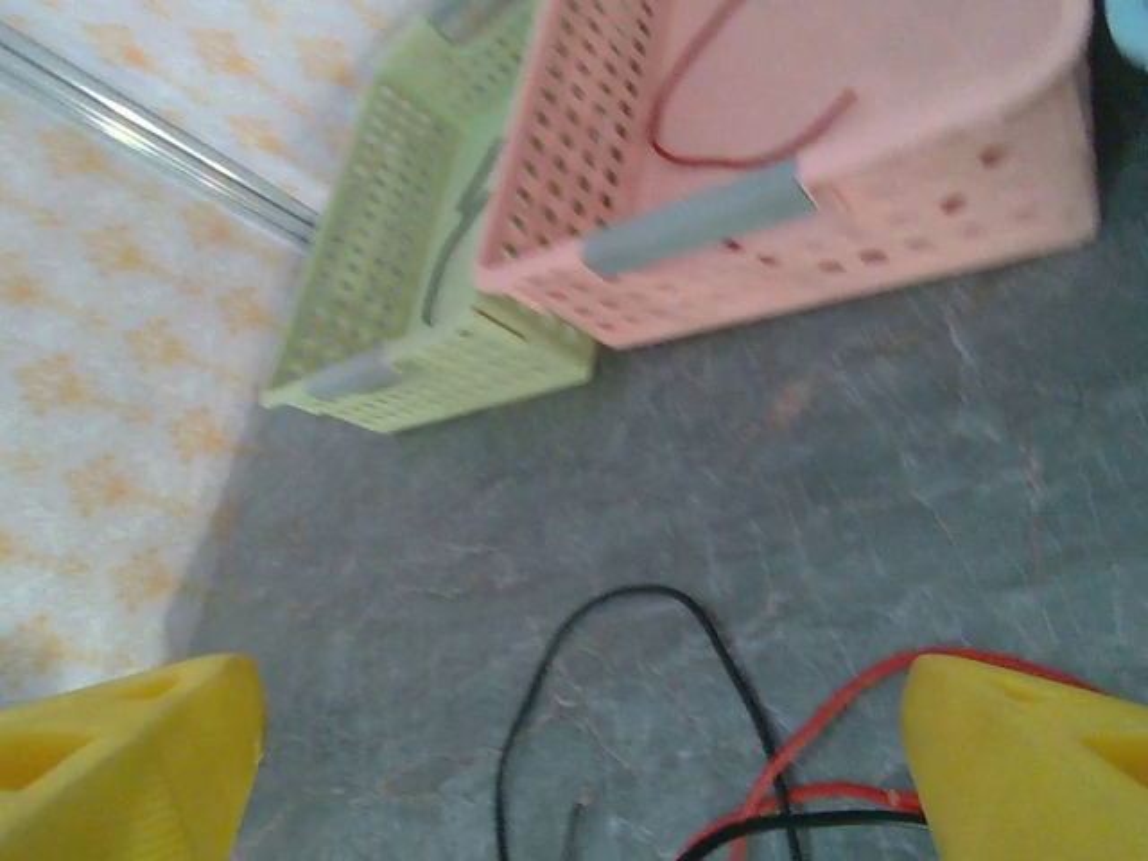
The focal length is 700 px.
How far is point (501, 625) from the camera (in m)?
0.328
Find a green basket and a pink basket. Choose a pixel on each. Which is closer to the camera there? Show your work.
Green basket: at (397, 345), depth ~ 31.6 cm
Pink basket: at (955, 169), depth ~ 18.4 cm
Depths: 18.4 < 31.6
Closer: pink basket
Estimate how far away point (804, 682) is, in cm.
22.1
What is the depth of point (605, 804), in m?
0.255
